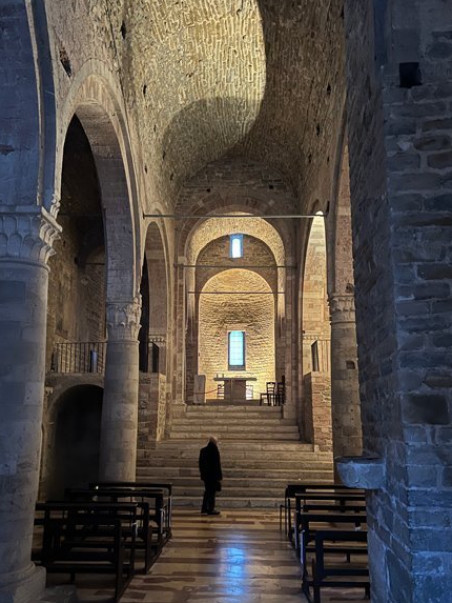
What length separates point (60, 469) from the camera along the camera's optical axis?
1500cm

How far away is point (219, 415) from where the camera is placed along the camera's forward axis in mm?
16877

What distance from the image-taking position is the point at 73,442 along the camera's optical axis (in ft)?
50.4

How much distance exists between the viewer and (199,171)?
17909mm

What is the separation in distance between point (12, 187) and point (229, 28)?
312 inches

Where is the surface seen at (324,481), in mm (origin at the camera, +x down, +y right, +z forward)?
(4172, 2280, 12898)

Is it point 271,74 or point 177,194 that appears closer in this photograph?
point 271,74

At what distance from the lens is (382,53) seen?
174 inches

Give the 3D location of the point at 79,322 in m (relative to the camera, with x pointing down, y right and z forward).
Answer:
(0.64, -4.49, 16.92)

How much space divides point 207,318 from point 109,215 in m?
15.9

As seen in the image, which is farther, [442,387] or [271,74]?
[271,74]

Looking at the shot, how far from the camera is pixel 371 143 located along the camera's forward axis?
187 inches

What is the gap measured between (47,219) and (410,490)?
14.1 ft

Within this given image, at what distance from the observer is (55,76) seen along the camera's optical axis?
607cm

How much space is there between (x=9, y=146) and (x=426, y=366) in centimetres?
465

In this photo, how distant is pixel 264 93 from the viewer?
14.0m

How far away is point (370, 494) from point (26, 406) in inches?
131

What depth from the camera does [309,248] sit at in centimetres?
1580

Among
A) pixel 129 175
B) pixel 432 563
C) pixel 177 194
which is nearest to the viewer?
pixel 432 563

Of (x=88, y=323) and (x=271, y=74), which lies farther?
(x=88, y=323)

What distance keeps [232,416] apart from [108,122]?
10210mm

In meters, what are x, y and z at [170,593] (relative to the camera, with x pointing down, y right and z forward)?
(3.17, -0.60, 6.04)

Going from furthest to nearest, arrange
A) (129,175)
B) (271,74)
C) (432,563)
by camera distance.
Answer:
(271,74) > (129,175) > (432,563)
